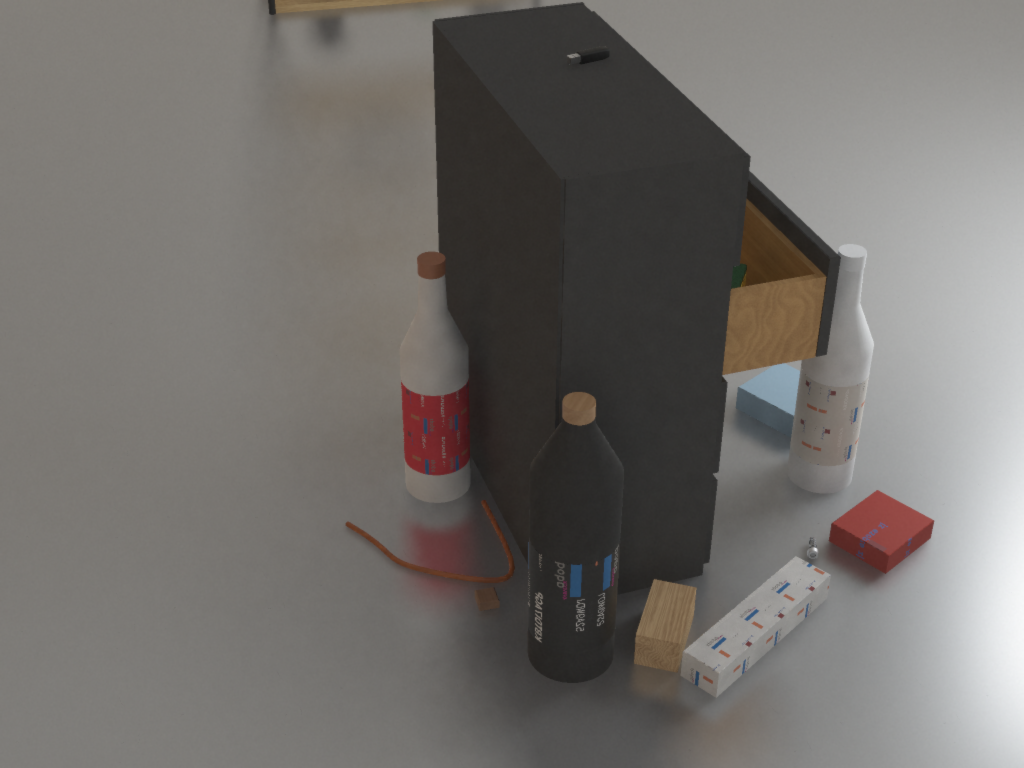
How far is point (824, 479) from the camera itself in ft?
5.662

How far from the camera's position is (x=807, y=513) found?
1.707m

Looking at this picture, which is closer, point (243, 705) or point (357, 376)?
point (243, 705)

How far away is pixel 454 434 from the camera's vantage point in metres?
1.674

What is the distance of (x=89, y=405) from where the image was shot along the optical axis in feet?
6.168

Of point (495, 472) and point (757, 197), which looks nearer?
point (757, 197)

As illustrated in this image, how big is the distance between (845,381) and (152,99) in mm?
1522

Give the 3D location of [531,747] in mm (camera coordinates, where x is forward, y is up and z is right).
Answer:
(1416, -345, 19)

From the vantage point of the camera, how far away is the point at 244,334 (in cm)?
201.9

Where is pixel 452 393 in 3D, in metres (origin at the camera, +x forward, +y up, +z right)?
(1.642, -0.010, -0.065)

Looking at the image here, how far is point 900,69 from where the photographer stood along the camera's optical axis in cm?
279.3

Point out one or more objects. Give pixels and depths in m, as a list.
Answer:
- box (754, 626): 1.503 m

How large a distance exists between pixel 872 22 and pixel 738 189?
70.99 inches

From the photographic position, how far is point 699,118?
1.400 m

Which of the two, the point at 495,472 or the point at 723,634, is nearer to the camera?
the point at 723,634

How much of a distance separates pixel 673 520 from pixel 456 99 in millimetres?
497

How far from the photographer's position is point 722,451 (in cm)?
180.4

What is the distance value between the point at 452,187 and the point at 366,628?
1.607 ft
